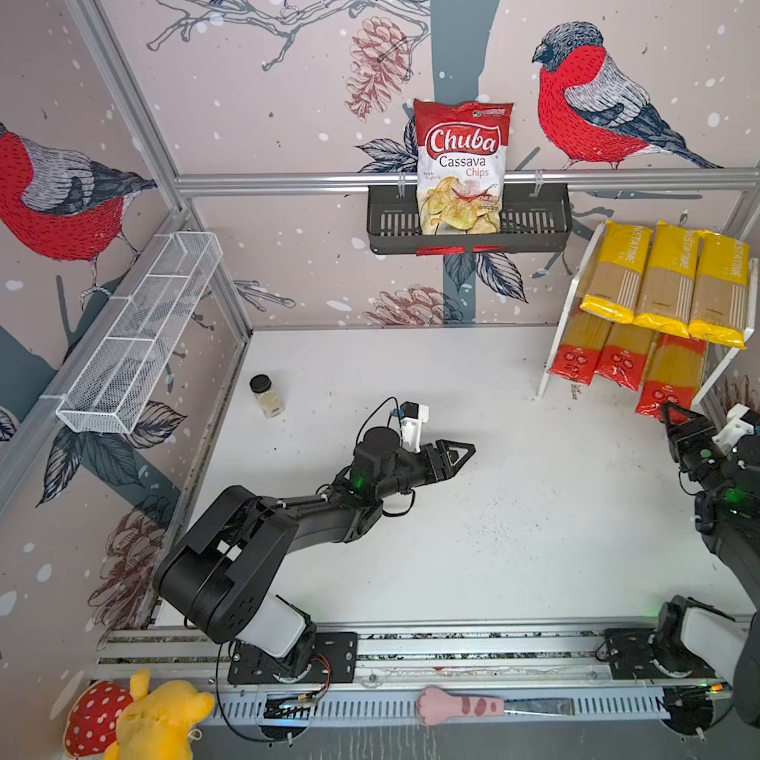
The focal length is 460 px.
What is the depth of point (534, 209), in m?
0.96
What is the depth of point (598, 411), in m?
1.07
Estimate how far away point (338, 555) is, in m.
0.86
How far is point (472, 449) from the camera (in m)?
0.82
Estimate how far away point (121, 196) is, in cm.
83.0
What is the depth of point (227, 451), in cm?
100.1
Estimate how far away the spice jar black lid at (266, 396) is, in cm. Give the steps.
Edges: (254, 375), (278, 416)
Physical size: about 11.1 cm
Size in pixels = sqrt((278 - 254)^2 + (416 - 375)^2) = 48 px
Distance from the camera = focal length * physical size / size in pixels = 460 * 11.1 / 48 = 106.4 cm
